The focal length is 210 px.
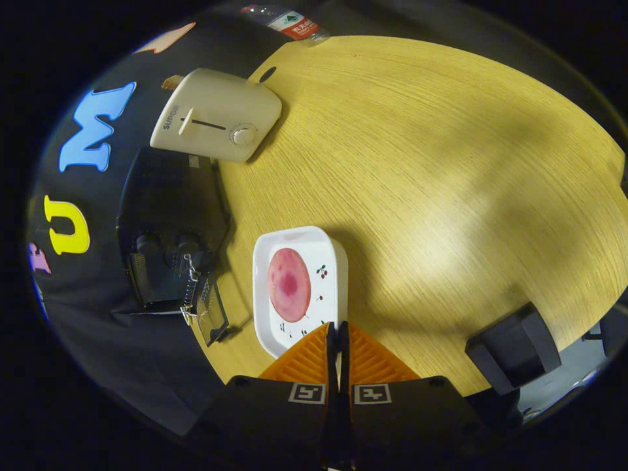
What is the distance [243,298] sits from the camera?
0.306m

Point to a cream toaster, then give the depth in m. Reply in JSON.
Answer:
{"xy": [216, 115], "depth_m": 0.204}

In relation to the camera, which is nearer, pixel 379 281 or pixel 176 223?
pixel 379 281

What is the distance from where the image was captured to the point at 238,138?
0.804ft

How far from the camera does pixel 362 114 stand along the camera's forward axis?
172 millimetres

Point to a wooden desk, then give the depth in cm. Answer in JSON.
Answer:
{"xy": [443, 164], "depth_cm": 11.7}

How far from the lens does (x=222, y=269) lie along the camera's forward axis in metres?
0.378

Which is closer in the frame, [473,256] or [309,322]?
[473,256]

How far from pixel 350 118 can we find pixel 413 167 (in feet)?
0.336

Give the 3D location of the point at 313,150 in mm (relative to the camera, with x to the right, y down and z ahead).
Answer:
(-4, -108, 216)

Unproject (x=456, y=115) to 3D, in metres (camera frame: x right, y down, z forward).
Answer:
(0.103, -0.108, 0.106)

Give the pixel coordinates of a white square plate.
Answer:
(332, 255)

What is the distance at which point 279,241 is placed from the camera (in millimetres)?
211

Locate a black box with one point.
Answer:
[512, 357]

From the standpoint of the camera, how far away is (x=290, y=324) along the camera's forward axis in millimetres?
194

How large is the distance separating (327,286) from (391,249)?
5.9cm

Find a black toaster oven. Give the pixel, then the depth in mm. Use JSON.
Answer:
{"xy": [172, 229], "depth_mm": 262}

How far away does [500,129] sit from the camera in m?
0.082

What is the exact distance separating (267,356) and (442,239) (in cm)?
29.0

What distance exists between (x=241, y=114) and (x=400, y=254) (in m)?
0.272

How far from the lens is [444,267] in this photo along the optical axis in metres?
0.113

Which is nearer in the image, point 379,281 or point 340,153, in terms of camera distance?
point 379,281
